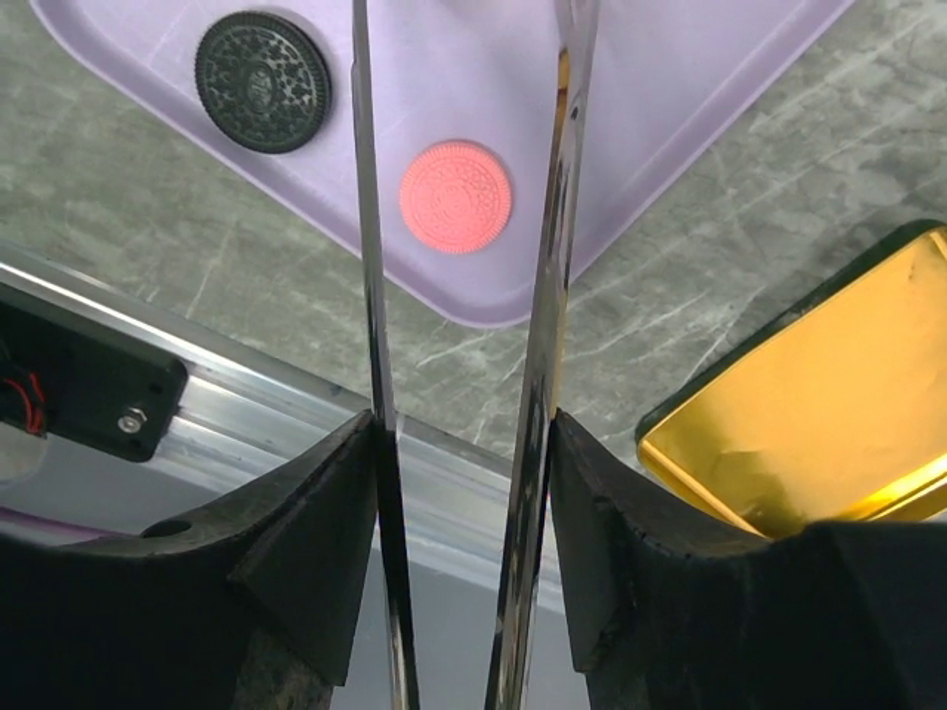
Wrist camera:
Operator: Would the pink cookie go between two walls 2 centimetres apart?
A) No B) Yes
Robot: A) No
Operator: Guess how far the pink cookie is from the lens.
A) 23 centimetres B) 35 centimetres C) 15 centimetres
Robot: A) 23 centimetres
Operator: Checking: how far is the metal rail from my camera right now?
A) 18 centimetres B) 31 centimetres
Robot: B) 31 centimetres
